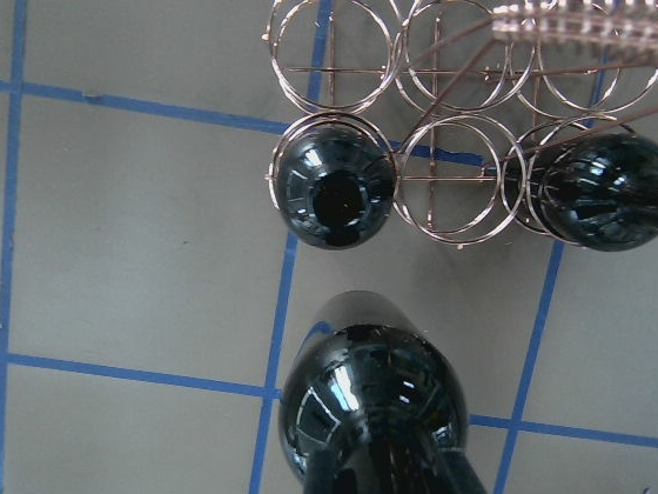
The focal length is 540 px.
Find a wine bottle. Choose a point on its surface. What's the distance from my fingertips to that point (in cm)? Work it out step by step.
Where the fingertips would meet: at (388, 483), depth ≈ 16.0 cm
Wine bottle: at (606, 193), depth ≈ 31.3 cm
Forward = object depth - fingertip depth = 31.3 - 16.0 = 15.3 cm
Right of the fingertips ≈ 13.7 cm
Down from the fingertips ≈ -10.9 cm
Straight-line distance = √(forward² + right² + down²) = √(15.3² + 13.7² + (-10.9)²) = 23.3 cm
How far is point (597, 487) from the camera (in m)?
0.543
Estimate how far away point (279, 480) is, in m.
0.529
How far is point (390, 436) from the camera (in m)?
0.165
